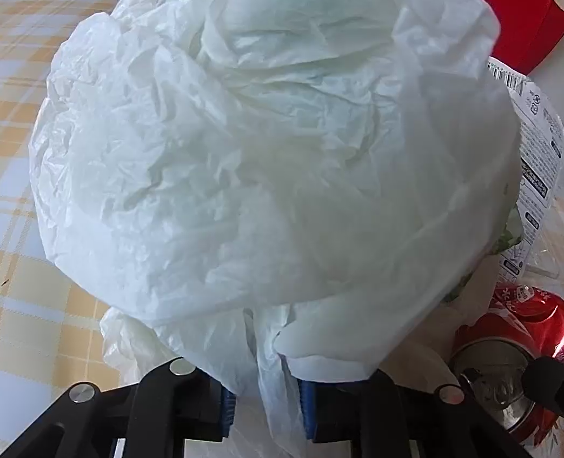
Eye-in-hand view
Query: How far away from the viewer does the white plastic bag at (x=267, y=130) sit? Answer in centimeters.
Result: Approx. 6.3 cm
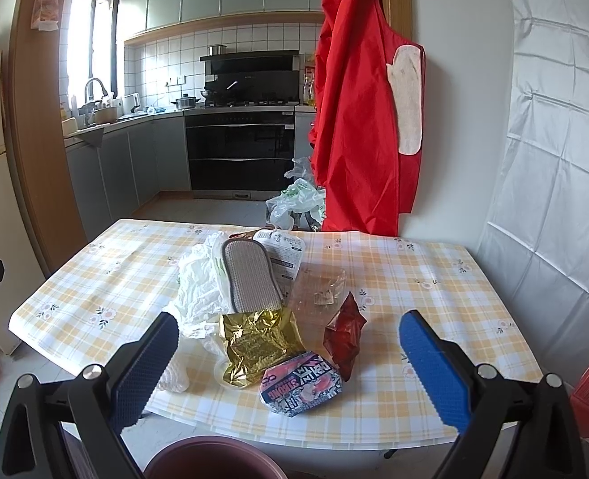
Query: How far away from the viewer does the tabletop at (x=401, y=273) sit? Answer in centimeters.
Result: Approx. 64.8 cm
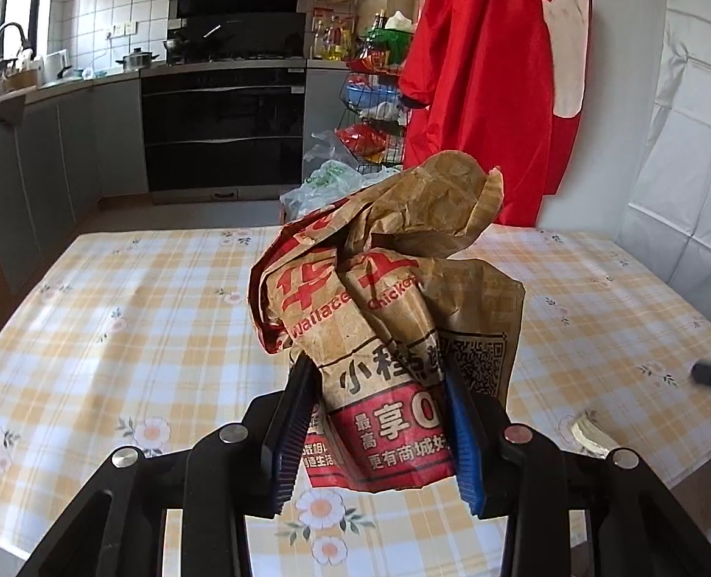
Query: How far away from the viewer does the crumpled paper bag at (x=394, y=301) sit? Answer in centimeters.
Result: Approx. 12.2 cm
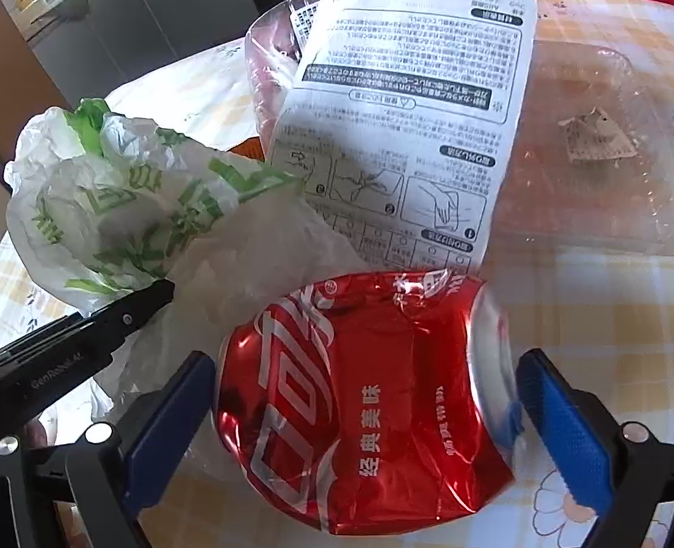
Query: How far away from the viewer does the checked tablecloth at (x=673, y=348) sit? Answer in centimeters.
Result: Approx. 11.2 cm
